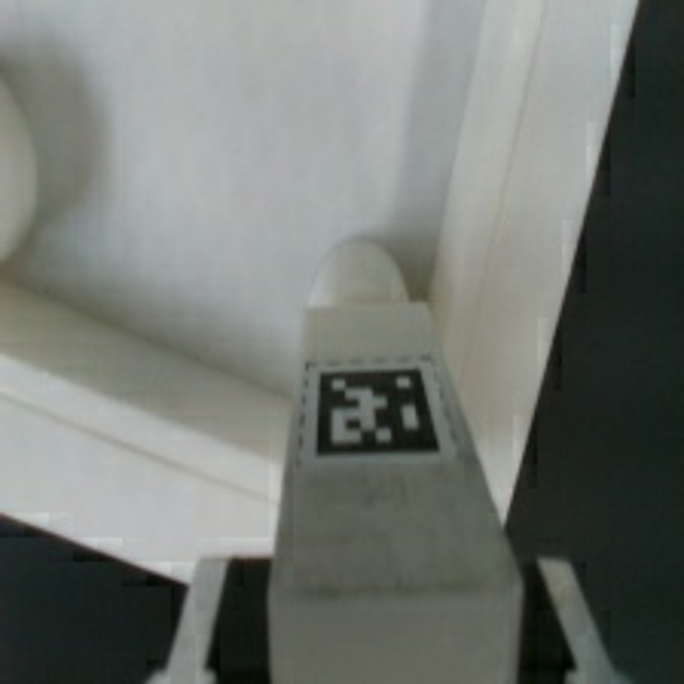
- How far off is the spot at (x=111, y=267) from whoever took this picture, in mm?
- About 144 mm
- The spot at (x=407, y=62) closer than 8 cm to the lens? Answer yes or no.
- No
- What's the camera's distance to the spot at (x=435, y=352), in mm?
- About 95 mm
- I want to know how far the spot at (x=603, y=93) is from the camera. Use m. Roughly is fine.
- About 0.11 m
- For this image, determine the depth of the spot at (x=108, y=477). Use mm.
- About 130 mm
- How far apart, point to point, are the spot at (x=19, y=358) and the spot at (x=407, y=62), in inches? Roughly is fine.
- About 4 in
